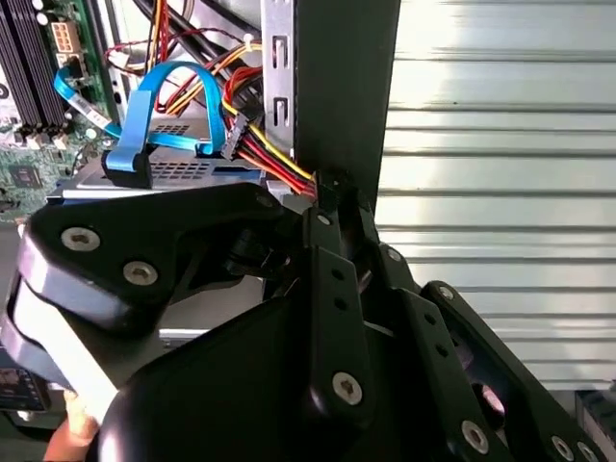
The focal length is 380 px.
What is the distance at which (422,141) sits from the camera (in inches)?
13.20

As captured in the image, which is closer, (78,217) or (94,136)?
(78,217)

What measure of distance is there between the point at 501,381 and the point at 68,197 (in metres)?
0.206

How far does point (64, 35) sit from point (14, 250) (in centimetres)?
18.6

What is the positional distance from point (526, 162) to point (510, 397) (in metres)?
0.312

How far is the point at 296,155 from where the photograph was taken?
0.519ft

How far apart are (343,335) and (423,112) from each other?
11.38 inches

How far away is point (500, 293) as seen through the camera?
0.427 metres

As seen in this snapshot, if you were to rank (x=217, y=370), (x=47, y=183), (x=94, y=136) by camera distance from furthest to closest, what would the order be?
(x=47, y=183) > (x=94, y=136) > (x=217, y=370)

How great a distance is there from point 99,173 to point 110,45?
129 millimetres

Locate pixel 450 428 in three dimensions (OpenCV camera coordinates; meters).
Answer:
(0.025, 0.035, 0.065)

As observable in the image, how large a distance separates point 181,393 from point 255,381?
0.013m

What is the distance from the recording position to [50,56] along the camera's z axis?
0.276 m

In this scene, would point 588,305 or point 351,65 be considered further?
point 588,305

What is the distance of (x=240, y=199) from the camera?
0.107 meters

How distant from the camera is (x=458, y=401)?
7.2 cm

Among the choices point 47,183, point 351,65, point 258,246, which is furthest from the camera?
point 47,183

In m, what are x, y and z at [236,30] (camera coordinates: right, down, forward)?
(-0.053, -0.148, 0.282)

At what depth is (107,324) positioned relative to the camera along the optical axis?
0.068 m

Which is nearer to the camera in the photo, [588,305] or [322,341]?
[322,341]

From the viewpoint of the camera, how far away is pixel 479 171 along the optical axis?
0.350 metres

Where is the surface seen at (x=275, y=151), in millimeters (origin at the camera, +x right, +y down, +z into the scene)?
(-13, -31, 154)

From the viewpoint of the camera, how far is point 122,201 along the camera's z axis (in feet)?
0.276
